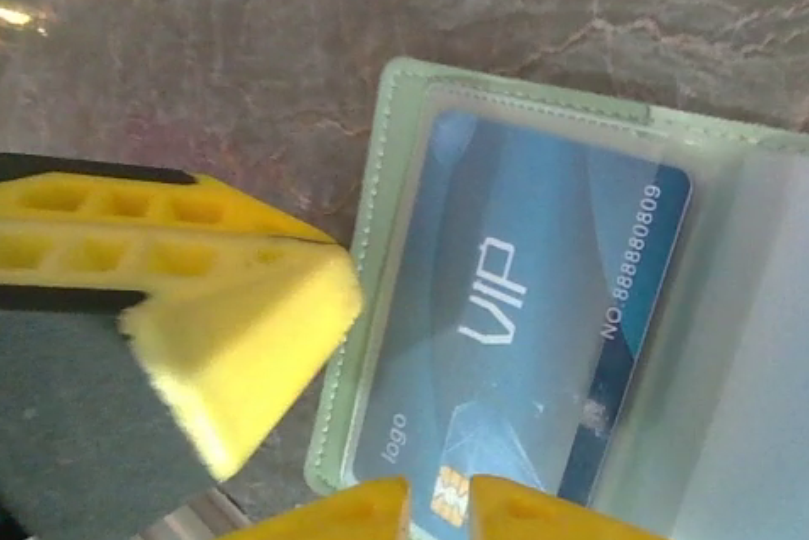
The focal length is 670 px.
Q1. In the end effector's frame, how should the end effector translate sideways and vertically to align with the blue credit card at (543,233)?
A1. Right: 0.7 inches; up: 0.9 inches

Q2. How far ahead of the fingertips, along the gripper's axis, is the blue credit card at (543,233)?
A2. ~1.8 inches

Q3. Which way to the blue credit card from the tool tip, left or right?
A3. Right

